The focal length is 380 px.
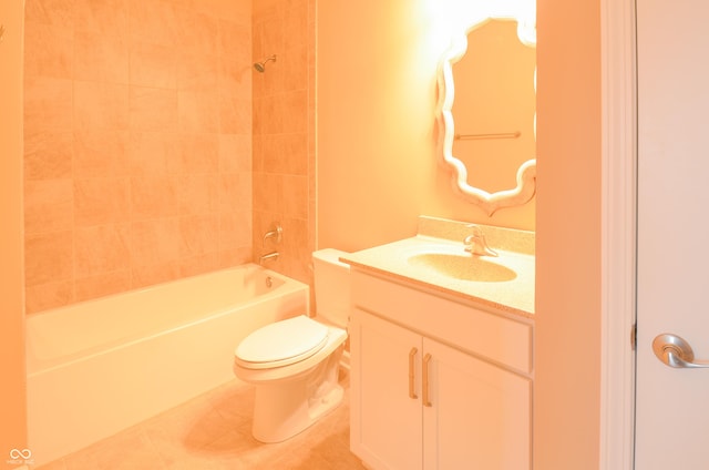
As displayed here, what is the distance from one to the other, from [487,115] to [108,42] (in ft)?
7.34

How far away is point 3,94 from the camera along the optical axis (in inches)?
42.4

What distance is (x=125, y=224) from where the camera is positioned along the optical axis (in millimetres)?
2451

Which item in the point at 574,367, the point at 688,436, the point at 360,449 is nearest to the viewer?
the point at 688,436

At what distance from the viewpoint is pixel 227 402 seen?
2082mm

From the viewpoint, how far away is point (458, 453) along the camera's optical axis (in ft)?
3.93

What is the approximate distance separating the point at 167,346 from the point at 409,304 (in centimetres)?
142

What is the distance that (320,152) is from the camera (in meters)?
2.46

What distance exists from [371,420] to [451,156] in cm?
118

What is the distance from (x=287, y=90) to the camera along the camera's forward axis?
8.57ft

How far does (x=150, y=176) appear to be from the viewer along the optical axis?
253cm

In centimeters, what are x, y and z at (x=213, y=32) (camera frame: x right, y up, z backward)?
(-100, 142, -270)

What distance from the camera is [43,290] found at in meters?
2.17

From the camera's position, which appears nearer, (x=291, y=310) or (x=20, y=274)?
(x=20, y=274)

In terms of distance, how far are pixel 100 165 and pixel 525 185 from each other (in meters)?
2.37

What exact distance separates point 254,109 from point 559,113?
249 cm

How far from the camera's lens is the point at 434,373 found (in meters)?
1.24

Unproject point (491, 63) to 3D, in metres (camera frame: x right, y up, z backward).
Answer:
(0.58, 0.72, -1.62)

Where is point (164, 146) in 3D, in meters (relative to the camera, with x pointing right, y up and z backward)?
(-1.27, 0.59, -2.57)

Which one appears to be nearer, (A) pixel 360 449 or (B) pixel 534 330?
(B) pixel 534 330

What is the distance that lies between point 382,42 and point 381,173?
0.68m

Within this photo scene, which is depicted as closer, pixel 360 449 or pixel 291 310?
pixel 360 449

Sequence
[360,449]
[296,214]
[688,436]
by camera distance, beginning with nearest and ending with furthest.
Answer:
[688,436], [360,449], [296,214]
